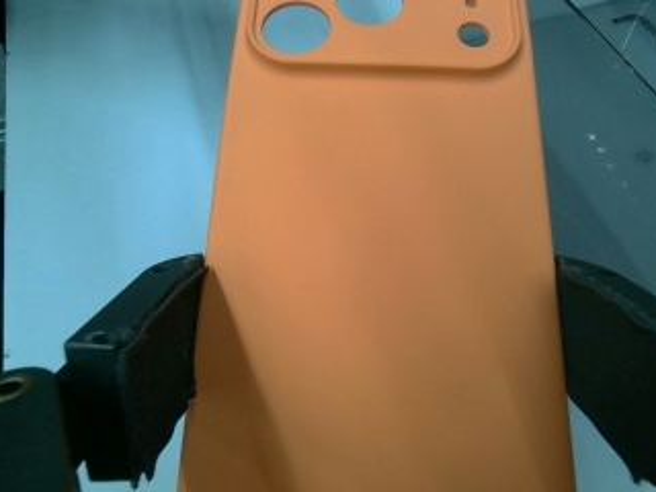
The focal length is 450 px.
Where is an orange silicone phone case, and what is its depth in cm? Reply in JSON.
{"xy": [382, 386], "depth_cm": 7.6}
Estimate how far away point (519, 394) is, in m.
0.076
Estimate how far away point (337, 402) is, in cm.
7.6
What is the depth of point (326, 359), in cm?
7.8
